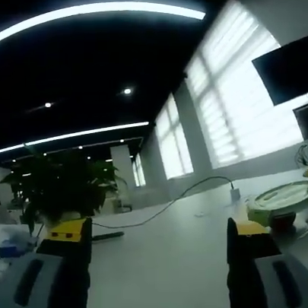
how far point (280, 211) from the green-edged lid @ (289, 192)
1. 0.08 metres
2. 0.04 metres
1. 0.08 metres
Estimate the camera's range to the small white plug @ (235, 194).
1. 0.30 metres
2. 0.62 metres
2. 0.62 metres
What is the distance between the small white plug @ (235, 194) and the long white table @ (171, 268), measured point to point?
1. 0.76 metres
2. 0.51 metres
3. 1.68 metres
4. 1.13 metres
2. 0.51 metres
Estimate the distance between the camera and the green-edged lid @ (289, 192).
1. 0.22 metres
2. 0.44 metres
1. 0.22 metres
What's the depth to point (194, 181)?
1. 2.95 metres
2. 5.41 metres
1. 2.95 metres
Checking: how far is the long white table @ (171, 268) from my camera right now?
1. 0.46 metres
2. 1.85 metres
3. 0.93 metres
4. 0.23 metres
4. 0.23 metres
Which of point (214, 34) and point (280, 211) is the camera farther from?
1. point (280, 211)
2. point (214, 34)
2. point (214, 34)
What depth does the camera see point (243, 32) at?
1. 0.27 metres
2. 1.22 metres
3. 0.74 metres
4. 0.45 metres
2. 1.22 metres
